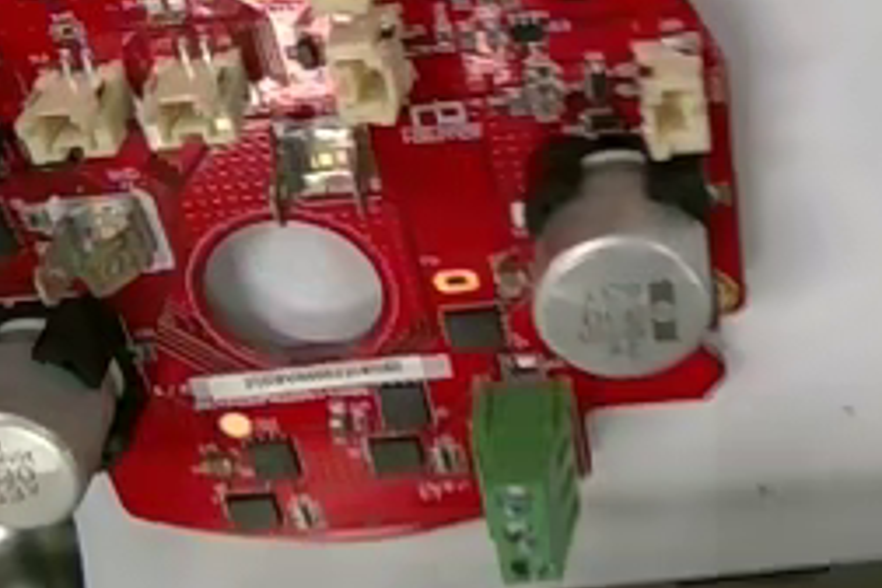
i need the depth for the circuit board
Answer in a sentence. I'd say 123 mm.
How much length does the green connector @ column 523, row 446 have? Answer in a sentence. It comes to about 21 mm.
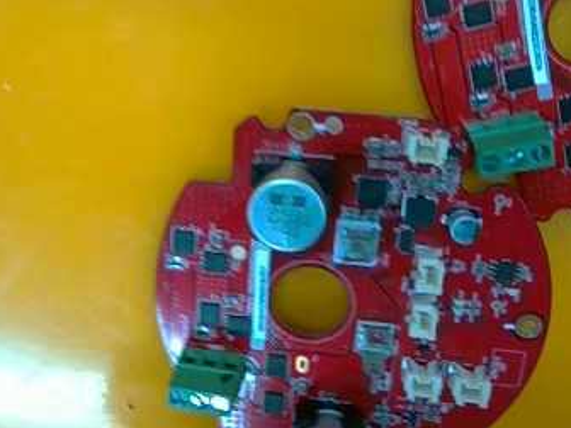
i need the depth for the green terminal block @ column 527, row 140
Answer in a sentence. I'd say 138 mm.
